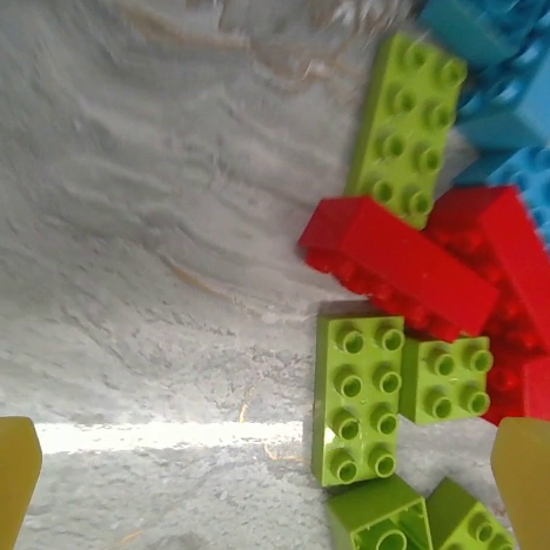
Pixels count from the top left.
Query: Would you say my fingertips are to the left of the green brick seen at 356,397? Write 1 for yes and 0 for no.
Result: 1
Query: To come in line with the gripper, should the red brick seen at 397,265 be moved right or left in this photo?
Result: Left.
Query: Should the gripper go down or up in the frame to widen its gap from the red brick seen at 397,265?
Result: Down.
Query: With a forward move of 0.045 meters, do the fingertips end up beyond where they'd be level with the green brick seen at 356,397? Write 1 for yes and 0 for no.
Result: 0
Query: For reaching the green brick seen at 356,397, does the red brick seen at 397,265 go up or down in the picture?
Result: Down.
